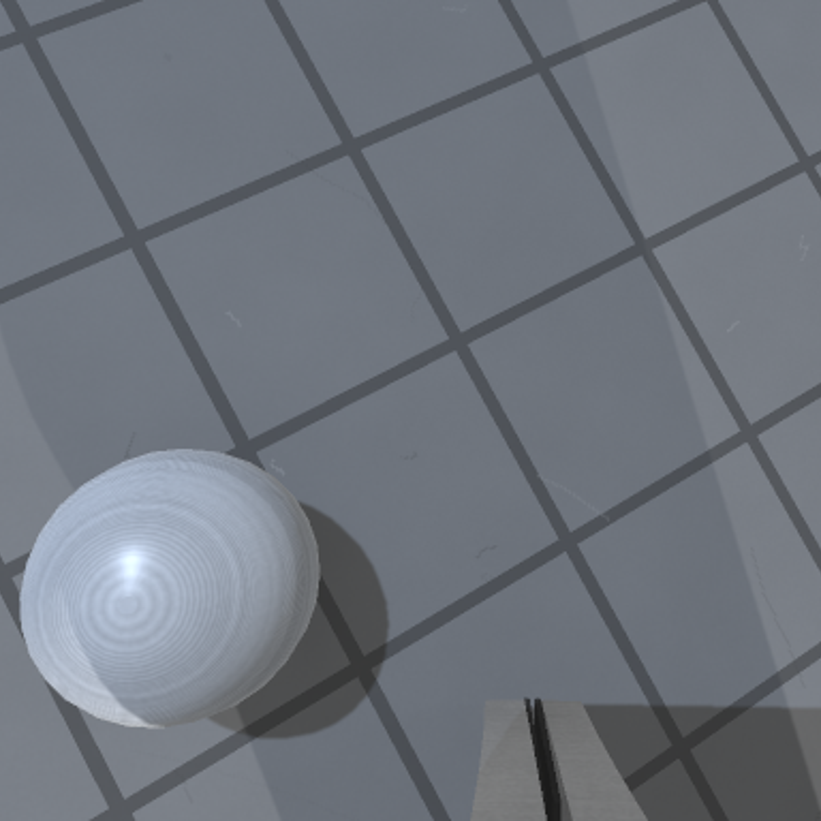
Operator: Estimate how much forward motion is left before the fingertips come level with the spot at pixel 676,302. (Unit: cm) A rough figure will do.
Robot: Approx. 3 cm.
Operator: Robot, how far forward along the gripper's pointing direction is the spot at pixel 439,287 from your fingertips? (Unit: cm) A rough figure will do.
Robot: Approx. 2 cm.
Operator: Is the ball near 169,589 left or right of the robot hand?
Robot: Left.
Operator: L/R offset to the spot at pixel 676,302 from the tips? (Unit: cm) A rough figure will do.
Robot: 3 cm to the right.
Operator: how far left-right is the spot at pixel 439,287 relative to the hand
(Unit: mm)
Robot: 17 mm to the left.
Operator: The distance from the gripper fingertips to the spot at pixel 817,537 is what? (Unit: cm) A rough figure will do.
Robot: Approx. 7 cm.
